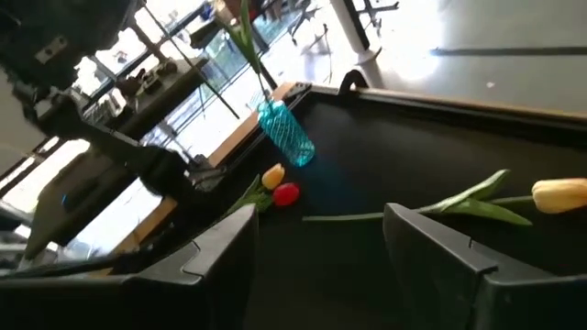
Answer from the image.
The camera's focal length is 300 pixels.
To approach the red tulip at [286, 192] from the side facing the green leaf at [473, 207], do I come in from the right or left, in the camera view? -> right
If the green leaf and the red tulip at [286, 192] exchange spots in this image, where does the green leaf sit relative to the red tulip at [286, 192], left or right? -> left
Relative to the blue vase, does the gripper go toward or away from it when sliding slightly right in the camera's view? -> away from
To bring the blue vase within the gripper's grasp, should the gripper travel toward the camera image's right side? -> no
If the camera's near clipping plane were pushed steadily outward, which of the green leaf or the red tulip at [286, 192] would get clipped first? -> the green leaf
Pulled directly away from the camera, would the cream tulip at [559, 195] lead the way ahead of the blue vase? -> no
